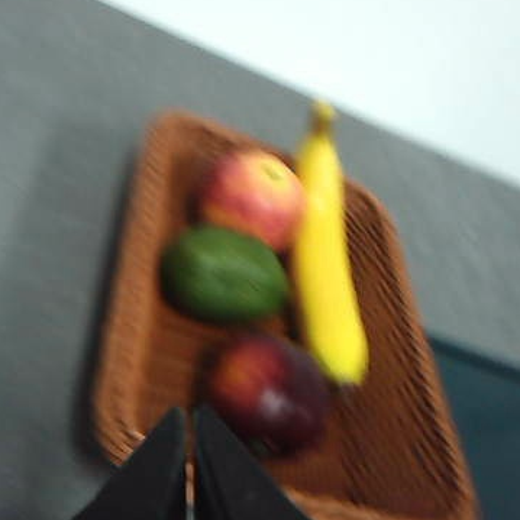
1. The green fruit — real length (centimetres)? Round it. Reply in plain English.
In the real world, the longest dimension of the green fruit is about 8 cm.
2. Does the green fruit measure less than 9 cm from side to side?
Yes.
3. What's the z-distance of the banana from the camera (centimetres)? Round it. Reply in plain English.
From the lens, the banana is about 43 cm away.
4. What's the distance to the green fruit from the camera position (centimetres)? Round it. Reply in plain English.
The camera sees the green fruit at a depth of 37 cm.
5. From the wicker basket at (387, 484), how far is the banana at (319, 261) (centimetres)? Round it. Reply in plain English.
The segment joining the wicker basket at (387, 484) and the banana at (319, 261) has a length of 15 cm.
